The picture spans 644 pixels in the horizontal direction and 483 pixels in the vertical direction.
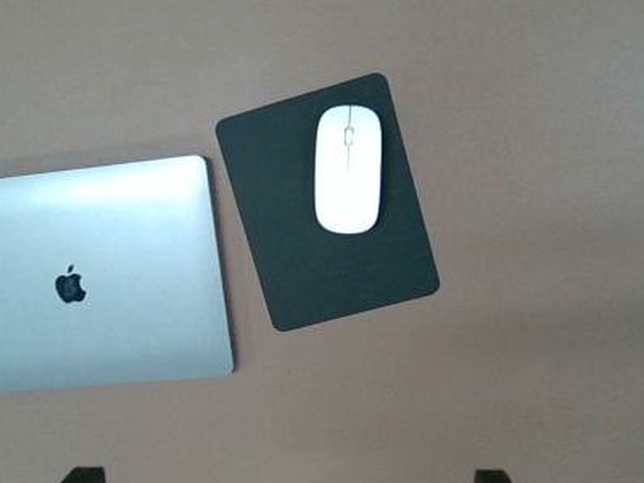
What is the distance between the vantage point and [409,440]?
0.60m

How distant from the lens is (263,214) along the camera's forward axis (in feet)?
1.93

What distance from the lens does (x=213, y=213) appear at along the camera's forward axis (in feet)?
1.94

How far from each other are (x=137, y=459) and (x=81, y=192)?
0.900 feet

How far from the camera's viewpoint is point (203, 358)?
60.4 centimetres

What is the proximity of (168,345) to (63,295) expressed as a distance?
11.4cm

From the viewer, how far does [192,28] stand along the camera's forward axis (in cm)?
57.7

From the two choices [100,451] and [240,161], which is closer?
[240,161]

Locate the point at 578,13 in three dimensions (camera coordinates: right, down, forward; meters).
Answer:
(0.223, -0.198, 0.544)

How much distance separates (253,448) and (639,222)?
0.42m

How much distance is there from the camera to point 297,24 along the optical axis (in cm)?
56.8

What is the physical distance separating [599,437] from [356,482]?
238 mm

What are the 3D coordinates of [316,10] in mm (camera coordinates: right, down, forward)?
(-5, -206, 564)

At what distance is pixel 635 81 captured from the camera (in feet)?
1.79

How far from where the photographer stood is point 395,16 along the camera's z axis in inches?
22.00

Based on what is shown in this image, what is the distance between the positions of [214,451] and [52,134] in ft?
1.14

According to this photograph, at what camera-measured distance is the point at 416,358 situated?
591 millimetres

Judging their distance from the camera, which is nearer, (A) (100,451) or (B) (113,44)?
(B) (113,44)

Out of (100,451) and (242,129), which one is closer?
(242,129)

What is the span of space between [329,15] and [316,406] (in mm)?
366

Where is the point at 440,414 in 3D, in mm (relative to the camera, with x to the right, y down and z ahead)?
(114, 167, 594)
